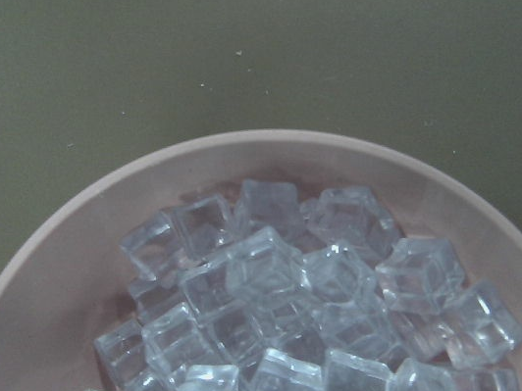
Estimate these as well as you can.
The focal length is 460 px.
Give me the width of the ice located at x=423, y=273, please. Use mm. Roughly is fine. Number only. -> 31
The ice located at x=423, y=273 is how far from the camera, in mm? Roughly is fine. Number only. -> 169
